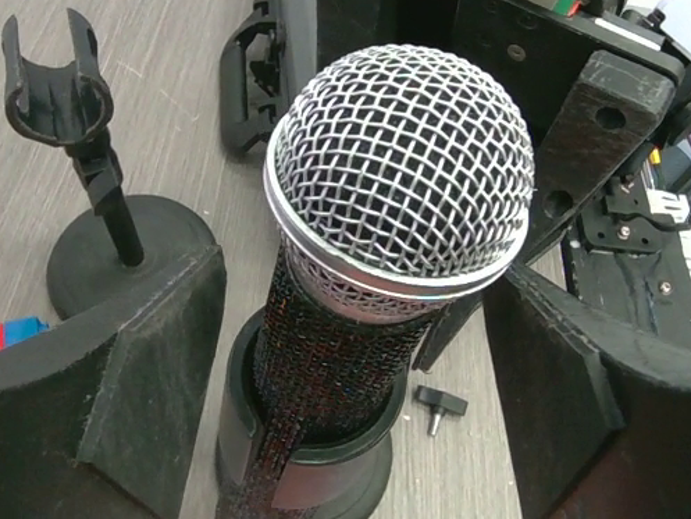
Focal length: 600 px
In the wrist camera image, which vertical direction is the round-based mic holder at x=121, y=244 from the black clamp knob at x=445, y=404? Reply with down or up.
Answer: Up
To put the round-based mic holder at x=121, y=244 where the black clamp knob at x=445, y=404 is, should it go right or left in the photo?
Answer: Right
